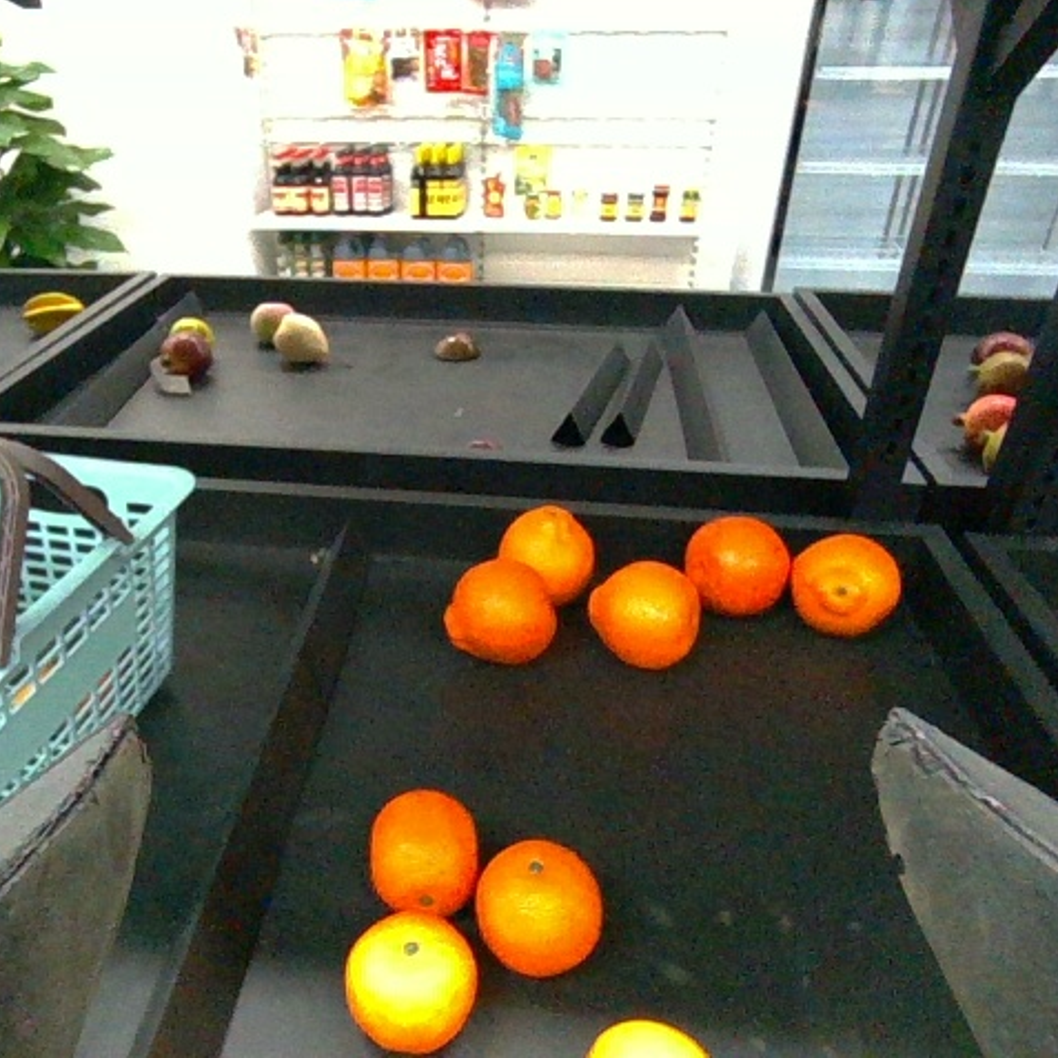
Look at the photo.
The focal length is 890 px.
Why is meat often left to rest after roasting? Resting lets the juices settle back through the meat, so it stays moist when it's cut.
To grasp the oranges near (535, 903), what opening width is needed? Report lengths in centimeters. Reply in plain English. Close to 7.9 cm.
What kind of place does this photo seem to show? It looks like a shop or a mock-up of one, with black display bins and stocked shelves.
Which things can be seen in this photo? There are orange citrus fruits, other assorted fruits, a light teal basket, black display bins, bottles and packets on shelves, and a green leafy plant.
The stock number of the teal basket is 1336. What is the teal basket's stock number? The teal basket's stock number is 1336.
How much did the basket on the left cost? I can't tell what the basket cost from a photo.
